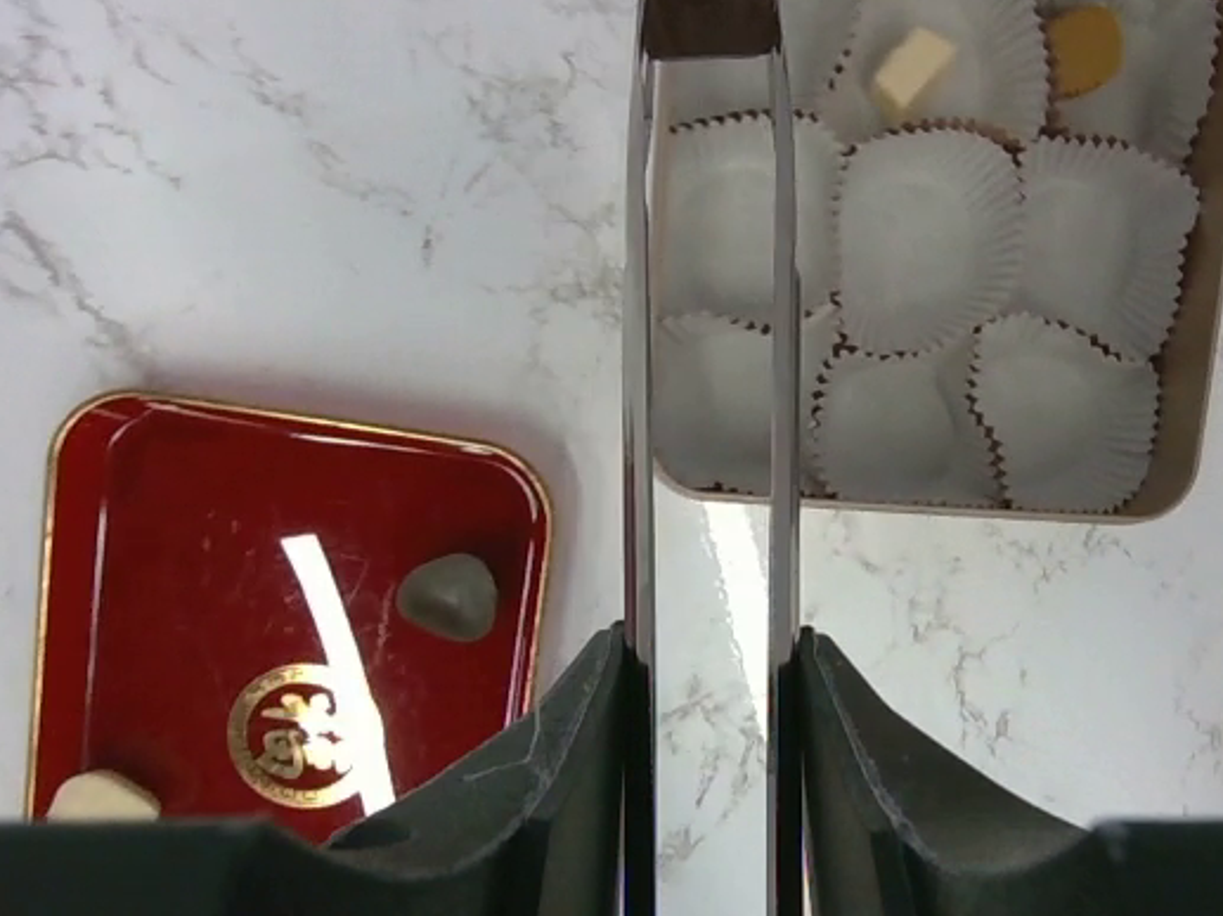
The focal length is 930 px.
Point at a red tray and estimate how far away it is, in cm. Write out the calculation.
Position in the image: (185, 678)
Edge pixels: (44, 601), (532, 642)
Span in the image = √((532 - 44)² + (642 - 601)²) = 490 px
Real span ≈ 16.4 cm
Depth = focal length · real span / span in the image = 930 · 16.4 / 490 = 31.1 cm
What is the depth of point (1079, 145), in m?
0.31
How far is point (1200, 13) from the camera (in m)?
0.30
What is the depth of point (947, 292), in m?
0.32
